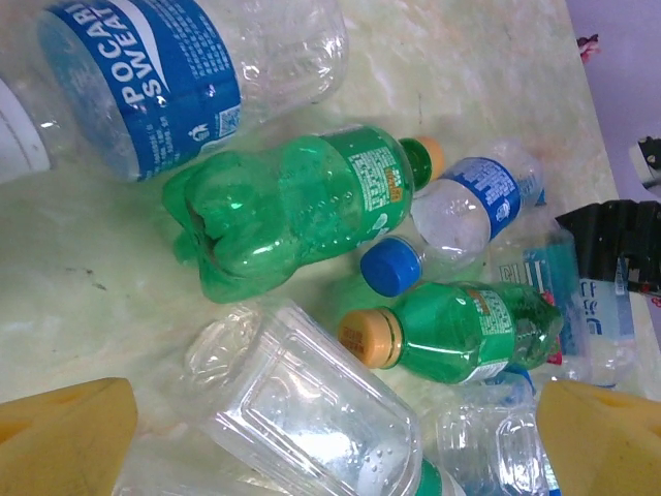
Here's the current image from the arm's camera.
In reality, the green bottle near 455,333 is 5.4 cm wide.
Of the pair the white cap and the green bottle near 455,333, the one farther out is the green bottle.
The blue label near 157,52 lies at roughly 13.2 cm from the camera.
